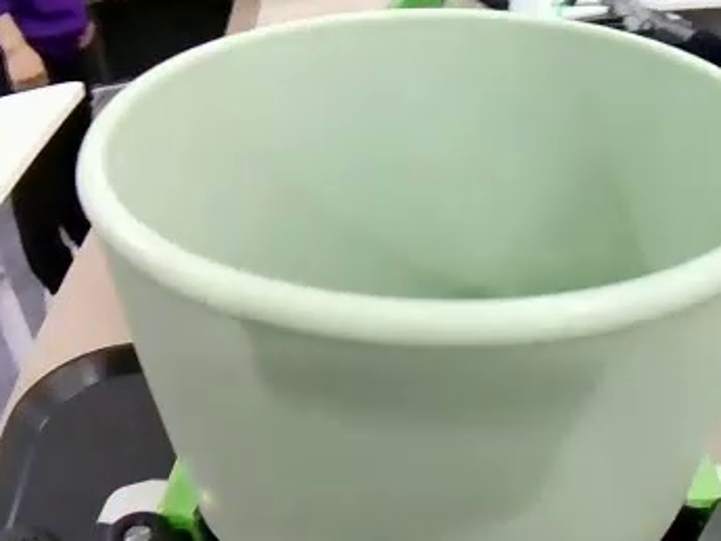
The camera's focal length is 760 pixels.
Query: Work out which of the spot at pixel (427, 496) and the spot at pixel (111, 356) is closer to the camera. Answer in a sentence.
Result: That would be the spot at pixel (427, 496).
Query: What distance separates the spot at pixel (577, 435) from the camera? Tell me briefly.
Result: About 6.5 cm.
Query: Distance between the spot at pixel (107, 295) and the spot at pixel (111, 356) please
Answer in a sentence.
Result: That's roughly 9.8 cm.
